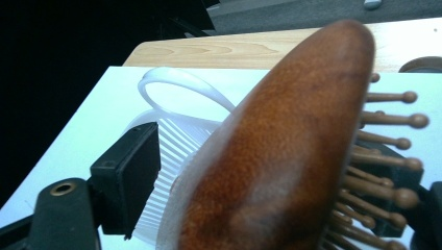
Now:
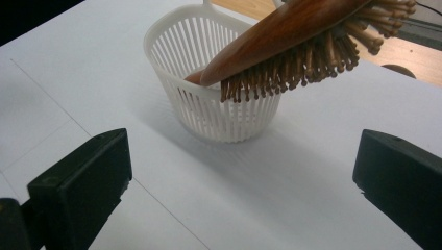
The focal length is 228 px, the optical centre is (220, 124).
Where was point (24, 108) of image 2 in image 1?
out of view
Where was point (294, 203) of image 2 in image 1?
out of view
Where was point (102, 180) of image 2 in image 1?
on the gripper
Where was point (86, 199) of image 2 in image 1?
on the gripper
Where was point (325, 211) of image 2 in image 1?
out of view
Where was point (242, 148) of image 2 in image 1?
out of view
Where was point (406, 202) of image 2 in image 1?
on the gripper
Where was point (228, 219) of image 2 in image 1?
out of view
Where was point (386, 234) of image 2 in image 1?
out of view
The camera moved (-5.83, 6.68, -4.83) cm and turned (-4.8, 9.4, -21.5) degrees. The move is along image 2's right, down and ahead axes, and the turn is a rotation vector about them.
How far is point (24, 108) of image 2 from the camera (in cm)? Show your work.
Match in image 1: out of view, so can't triangulate
Estimated depth ≈ 30.7 cm
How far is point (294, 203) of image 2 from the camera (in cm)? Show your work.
Match in image 1: out of view, so can't triangulate
Estimated depth ≈ 21.2 cm
